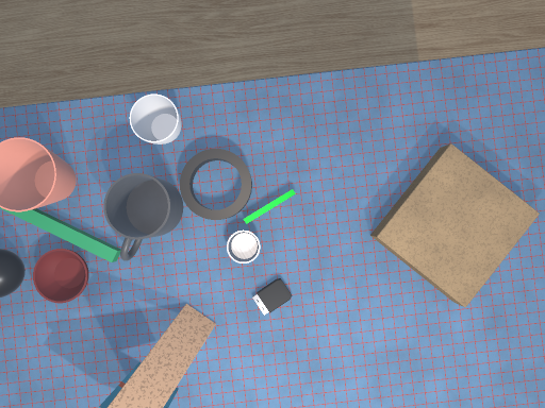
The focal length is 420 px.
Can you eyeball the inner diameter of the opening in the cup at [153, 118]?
6.4 cm
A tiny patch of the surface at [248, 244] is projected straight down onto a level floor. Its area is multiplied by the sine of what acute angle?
90 deg
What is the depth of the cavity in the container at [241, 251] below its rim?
2.0 cm
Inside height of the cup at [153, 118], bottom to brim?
6.2 cm
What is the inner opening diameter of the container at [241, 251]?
4.4 cm
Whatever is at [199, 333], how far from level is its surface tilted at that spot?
54 deg
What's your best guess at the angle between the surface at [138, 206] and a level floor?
0 deg
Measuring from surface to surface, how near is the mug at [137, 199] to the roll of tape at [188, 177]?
0.5 cm
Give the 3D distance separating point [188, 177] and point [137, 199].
8.9 cm
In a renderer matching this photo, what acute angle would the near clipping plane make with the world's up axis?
89 deg
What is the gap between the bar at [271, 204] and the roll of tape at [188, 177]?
1.3 cm
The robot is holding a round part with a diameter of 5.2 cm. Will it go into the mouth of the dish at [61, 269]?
yep
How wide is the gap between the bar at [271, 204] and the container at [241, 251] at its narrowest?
1.0 cm
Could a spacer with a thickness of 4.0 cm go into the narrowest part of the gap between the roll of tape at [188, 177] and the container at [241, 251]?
nope
